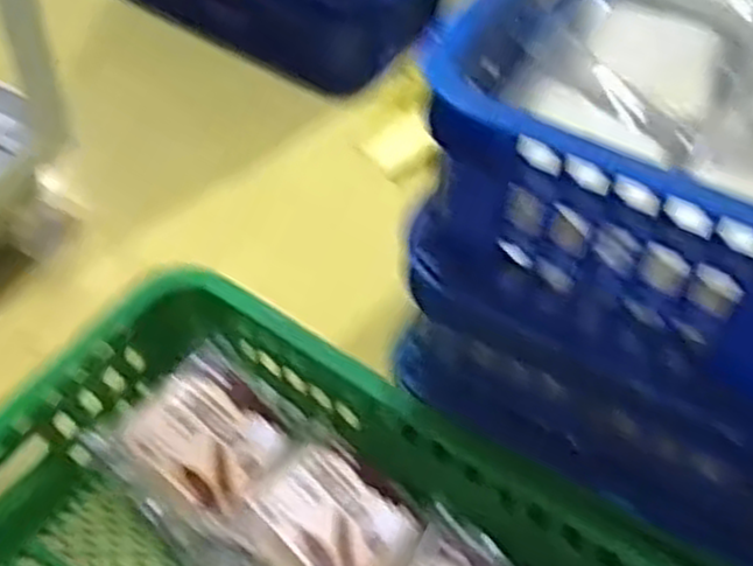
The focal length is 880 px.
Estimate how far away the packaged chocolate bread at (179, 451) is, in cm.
66.3
